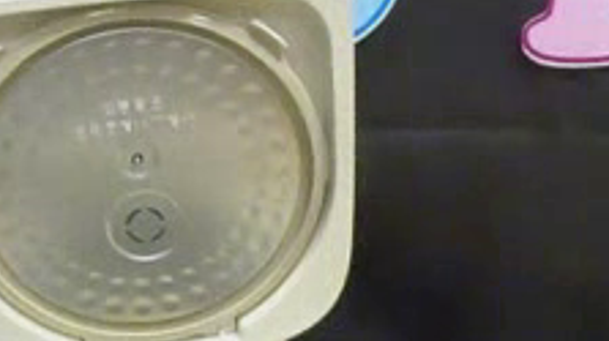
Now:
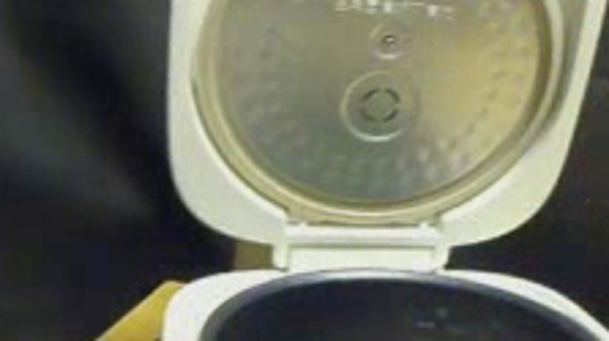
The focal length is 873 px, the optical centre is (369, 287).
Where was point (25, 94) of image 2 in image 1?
out of view
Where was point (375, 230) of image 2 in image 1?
out of view
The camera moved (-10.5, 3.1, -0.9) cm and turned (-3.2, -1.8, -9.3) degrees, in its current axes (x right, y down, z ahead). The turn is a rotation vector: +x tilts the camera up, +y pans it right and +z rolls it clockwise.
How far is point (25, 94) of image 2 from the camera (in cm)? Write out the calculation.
In image 1: out of view, so can't triangulate
Depth ≈ 83.4 cm
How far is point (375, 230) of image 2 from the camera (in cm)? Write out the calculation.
In image 1: out of view, so can't triangulate
Depth ≈ 52.2 cm
